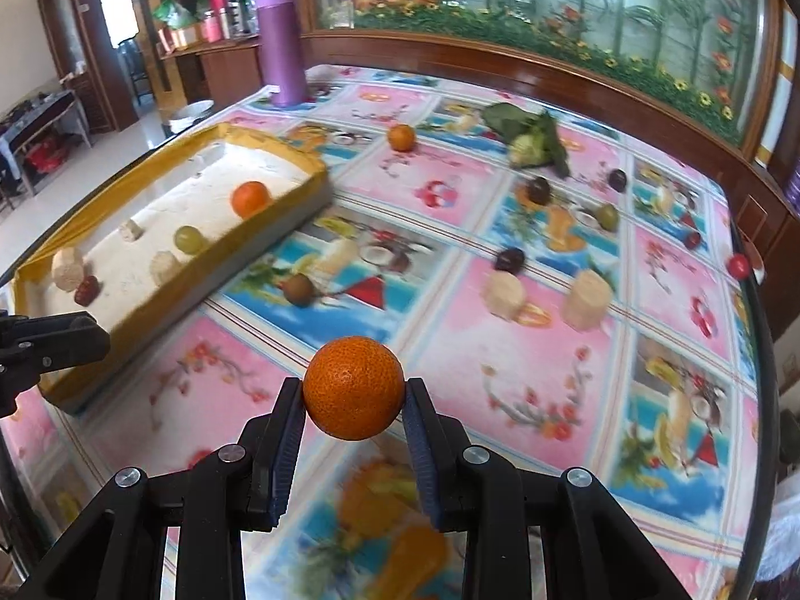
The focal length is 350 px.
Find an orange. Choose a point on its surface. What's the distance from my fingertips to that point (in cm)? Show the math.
Where the fingertips would meet: pixel (352, 393), depth ~ 12.9 cm
Orange: pixel (353, 380), depth ~ 10.7 cm
Forward = object depth - fingertip depth = 10.7 - 12.9 = -2.2 cm
Right of the fingertips ~ 0.0 cm
Down from the fingertips ~ -1.1 cm
Distance = sqrt(forward**2 + right**2 + down**2) = sqrt((-2.2)**2 + 0.0**2 + (-1.1)**2) = 2.5 cm
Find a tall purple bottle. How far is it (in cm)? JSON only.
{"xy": [280, 44], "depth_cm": 41.9}
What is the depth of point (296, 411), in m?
0.103
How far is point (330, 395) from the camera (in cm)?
10.7
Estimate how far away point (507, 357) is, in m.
0.202
